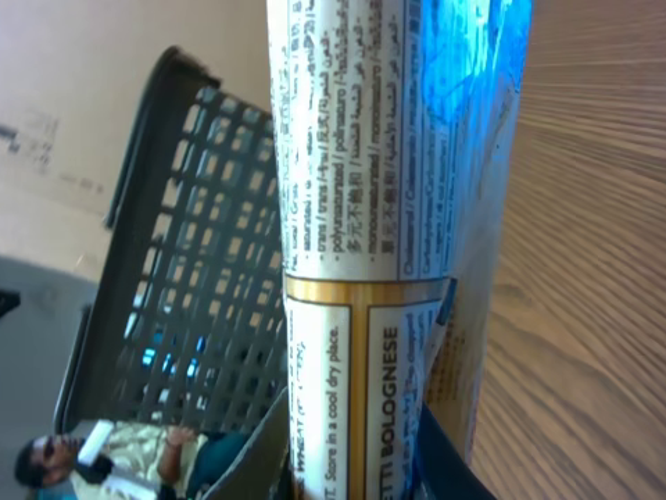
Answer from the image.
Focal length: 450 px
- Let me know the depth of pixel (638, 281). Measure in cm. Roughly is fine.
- 19 cm.
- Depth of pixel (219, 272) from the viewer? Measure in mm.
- 458 mm.
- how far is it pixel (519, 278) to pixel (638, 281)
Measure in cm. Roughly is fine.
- 8 cm.
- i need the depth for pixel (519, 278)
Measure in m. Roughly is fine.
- 0.26 m.
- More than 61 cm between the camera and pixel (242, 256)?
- No.
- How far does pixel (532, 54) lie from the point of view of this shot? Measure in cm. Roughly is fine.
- 33 cm.
